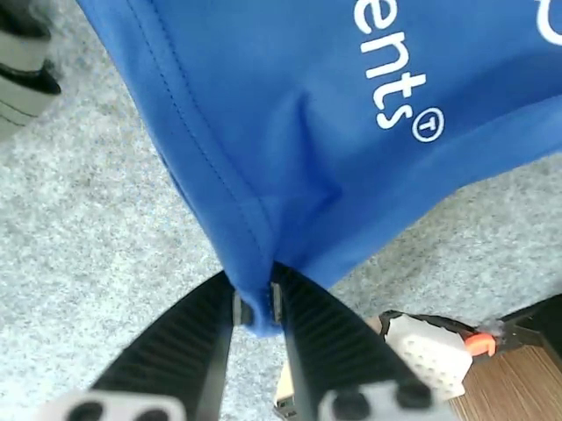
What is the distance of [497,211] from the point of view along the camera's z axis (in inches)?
7.56

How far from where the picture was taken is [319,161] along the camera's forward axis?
149 mm

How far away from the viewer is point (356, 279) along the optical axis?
0.209 metres

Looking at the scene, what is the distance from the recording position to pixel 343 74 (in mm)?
136

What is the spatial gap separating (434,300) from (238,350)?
0.382ft

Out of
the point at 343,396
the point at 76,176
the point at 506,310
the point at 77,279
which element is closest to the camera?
the point at 343,396

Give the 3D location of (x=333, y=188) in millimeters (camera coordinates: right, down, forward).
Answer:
(21, -9, 155)

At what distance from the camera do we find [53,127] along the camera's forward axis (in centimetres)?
14.8

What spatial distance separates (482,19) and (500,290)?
0.156 meters

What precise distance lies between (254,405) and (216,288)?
189mm

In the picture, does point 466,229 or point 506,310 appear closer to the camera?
point 466,229

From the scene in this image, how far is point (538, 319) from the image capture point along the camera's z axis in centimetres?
24.2

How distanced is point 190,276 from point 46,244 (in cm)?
6.6

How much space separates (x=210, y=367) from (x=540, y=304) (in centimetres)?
22.9

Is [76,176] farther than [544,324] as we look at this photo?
No

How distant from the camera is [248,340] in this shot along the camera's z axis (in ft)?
0.754

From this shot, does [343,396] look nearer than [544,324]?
Yes

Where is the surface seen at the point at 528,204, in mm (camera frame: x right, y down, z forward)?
(120, -4, 192)

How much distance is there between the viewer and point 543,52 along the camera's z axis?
0.140 metres

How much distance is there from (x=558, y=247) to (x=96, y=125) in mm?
232

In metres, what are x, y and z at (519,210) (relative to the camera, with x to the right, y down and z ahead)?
(0.116, -0.001, 0.193)

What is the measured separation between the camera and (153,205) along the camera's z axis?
172 mm

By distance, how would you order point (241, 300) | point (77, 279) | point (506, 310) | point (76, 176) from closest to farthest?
point (241, 300), point (76, 176), point (77, 279), point (506, 310)
